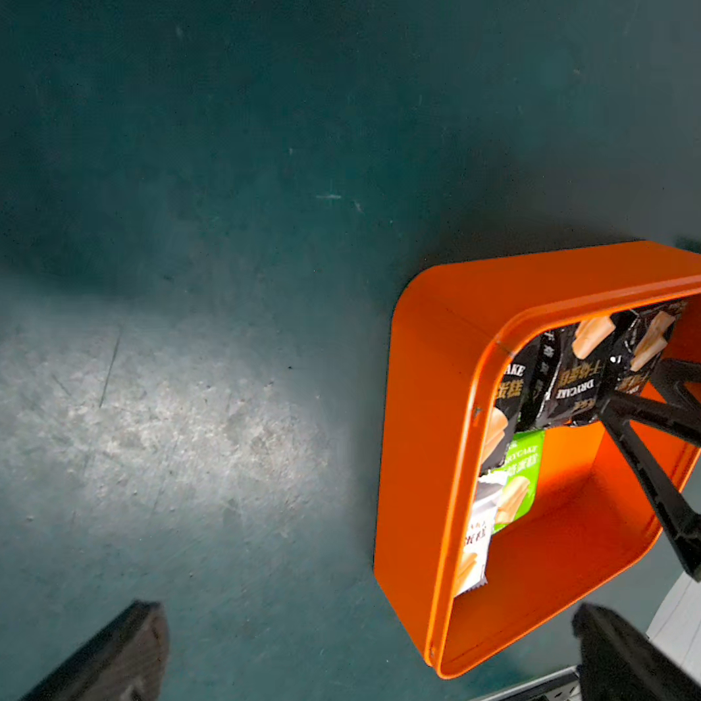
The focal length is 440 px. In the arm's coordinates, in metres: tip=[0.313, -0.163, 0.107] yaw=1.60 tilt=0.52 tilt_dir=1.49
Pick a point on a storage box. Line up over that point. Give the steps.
Storage box: pixel (428, 424)
Spot straight below the gripper: (248, 412)
Offset right in the image ≈ 0.058 m
Offset up in the image ≈ -0.004 m
Image right, in the arm's axes = (cos(yaw), sin(yaw)) = (cos(1.60), sin(1.60)) = (-0.029, 1.000)
Image up, in the arm's axes = (-sin(yaw), cos(yaw)) = (-1.000, -0.029)
Move = offset right * image right + offset up * image up = 0.058 * (-0.029, 1.000) + (-0.004) * (-1.000, -0.029) = (0.002, 0.058) m
New position = tip + move = (0.313, -0.163) + (0.002, 0.058) = (0.315, -0.105) m
Distance to move = sqrt(0.002^2 + 0.058^2) = 0.058 m
Lined up before the move (within 0.02 m)? 0.058 >= 0.02, so no
